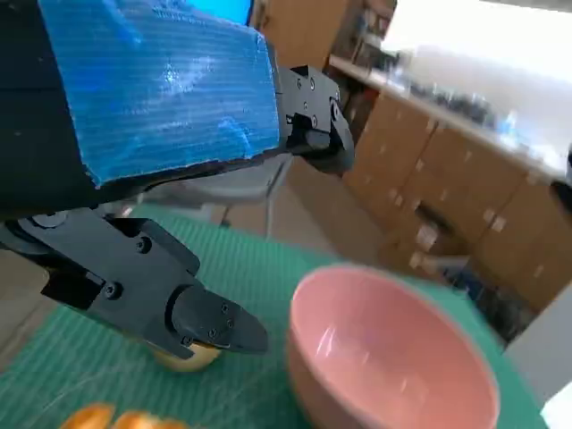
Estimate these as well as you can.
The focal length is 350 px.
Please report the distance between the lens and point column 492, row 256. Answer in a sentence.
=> From the viewpoint of this photo, point column 492, row 256 is 174 centimeters away.
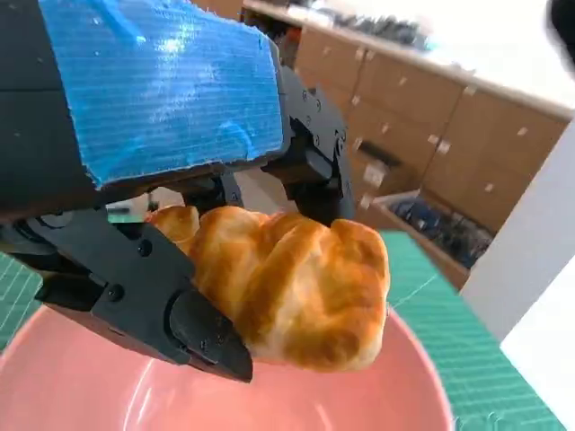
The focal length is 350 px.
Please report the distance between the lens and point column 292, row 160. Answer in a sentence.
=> From the viewpoint of this photo, point column 292, row 160 is 13 centimeters away.
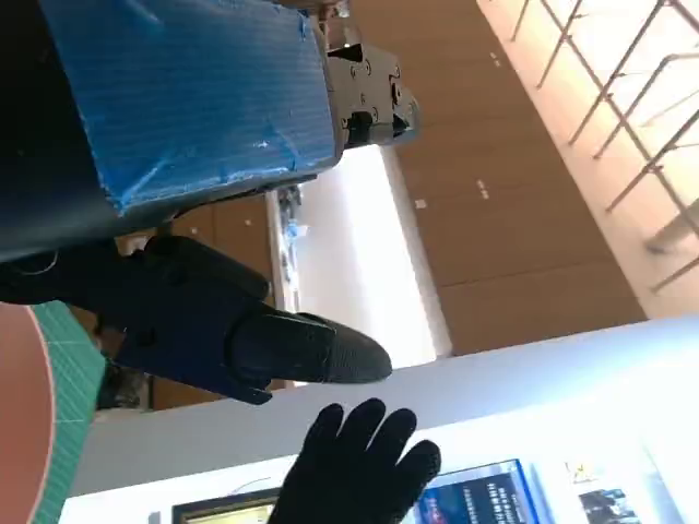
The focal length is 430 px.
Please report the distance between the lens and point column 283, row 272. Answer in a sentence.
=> From the viewpoint of this photo, point column 283, row 272 is 199 centimeters away.
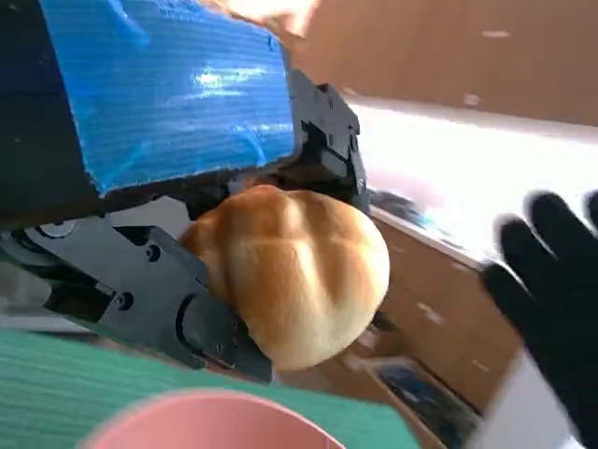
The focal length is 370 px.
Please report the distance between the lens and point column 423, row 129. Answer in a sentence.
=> From the viewpoint of this photo, point column 423, row 129 is 243 centimeters away.
